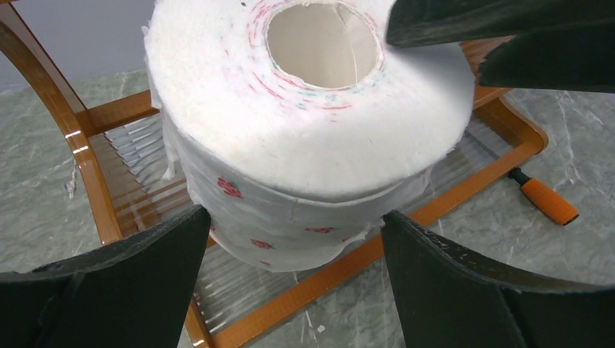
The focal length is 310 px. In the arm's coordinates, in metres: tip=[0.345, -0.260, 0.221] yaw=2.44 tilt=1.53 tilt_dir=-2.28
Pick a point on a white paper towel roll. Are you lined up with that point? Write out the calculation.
White paper towel roll: at (317, 116)
Going straight down, the gripper lands at: (293, 212)
Gap right in the picture: about 0.004 m
Gap up in the picture: about -0.006 m, after correcting for the viewing angle (in raw pixels, the point is above the landing spot)
Picture right, in the arm's axes = (cos(yaw), sin(yaw)) = (cos(2.44), sin(2.44)) = (-0.764, 0.645)
Picture up, in the arm's axes = (-sin(yaw), cos(yaw)) = (-0.645, -0.764)
Move = gap right * picture right + gap up * picture up = 0.004 * (-0.764, 0.645) + (-0.006) * (-0.645, -0.764) = (0.001, 0.007) m
Target = tip + move = (0.345, -0.260) + (0.001, 0.007) = (0.346, -0.253) m
Length of the move = sqrt(0.001^2 + 0.007^2) = 0.007 m
Lined up (within 0.02 m)? 0.007 < 0.02, so yes
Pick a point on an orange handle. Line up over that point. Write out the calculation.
Orange handle: at (550, 202)
Going straight down, the gripper lands at: (293, 212)
Gap right in the picture: about 0.320 m
Gap up in the picture: about 0.129 m
Picture right, in the arm's axes = (cos(yaw), sin(yaw)) = (cos(2.44), sin(2.44)) = (-0.764, 0.645)
Picture up, in the arm's axes = (-sin(yaw), cos(yaw)) = (-0.645, -0.764)
Move = gap right * picture right + gap up * picture up = 0.320 * (-0.764, 0.645) + 0.129 * (-0.645, -0.764) = (-0.328, 0.108) m
Target = tip + move = (0.345, -0.260) + (-0.328, 0.108) = (0.017, -0.152) m
Length of the move = sqrt((-0.328)^2 + 0.108^2) = 0.345 m
Already lined up (within 0.02 m)? 0.345 >= 0.02, so no
